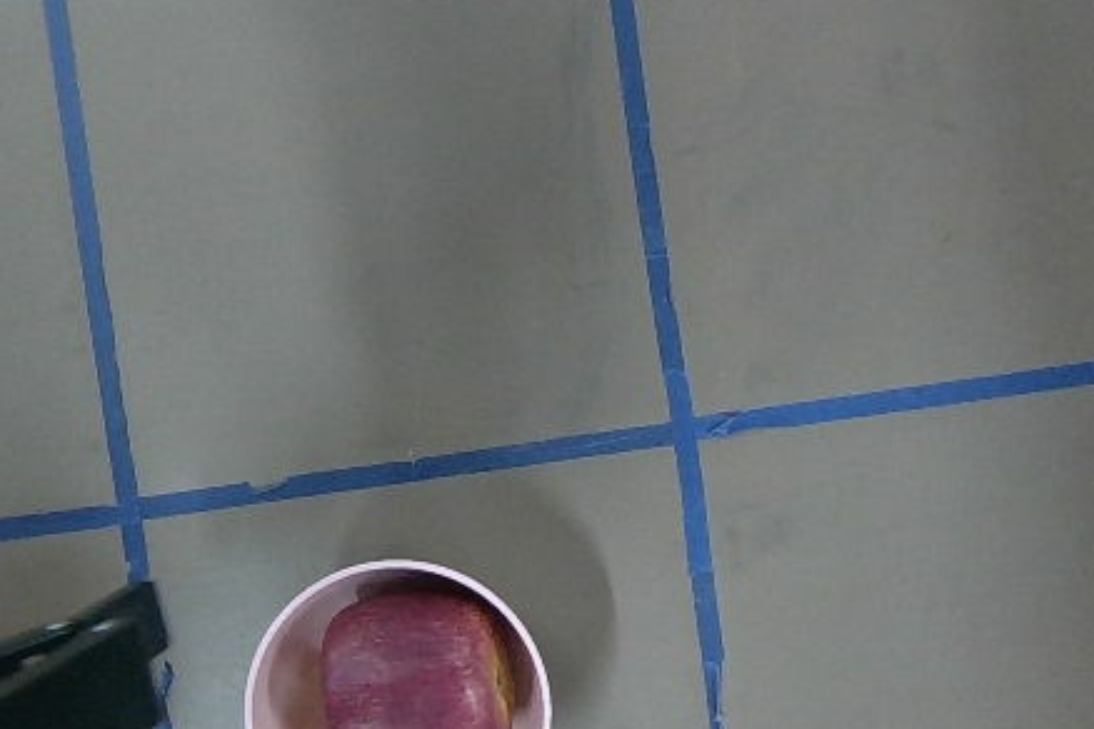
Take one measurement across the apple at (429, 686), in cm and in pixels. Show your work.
Real size ≈ 7.0 cm
Edge pixels: (326, 700), (509, 677)
Size in the image = √((509 − 326)² + (700 − 677)²) = 184 px
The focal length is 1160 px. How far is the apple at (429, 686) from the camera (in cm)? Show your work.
Depth = focal length × real size ÷ size in the image = 1160 × 7.0 ÷ 184 = 44.1 cm
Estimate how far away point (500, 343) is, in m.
0.502
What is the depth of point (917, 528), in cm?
50.2
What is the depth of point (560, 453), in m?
0.504
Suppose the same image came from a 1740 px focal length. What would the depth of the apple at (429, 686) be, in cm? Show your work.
Depth = focal length × real size ÷ size in the image = 1740 × 7.0 ÷ 184 = 66.2 cm
